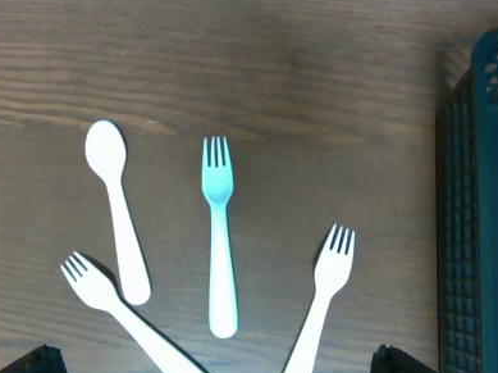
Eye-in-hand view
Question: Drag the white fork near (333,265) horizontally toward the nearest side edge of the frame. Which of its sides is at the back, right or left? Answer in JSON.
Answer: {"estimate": "left"}

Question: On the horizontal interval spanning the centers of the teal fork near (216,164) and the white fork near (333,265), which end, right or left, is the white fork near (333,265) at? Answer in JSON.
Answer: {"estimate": "right"}

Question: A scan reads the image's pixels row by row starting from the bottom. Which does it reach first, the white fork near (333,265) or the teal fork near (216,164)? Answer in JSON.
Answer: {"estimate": "the white fork"}

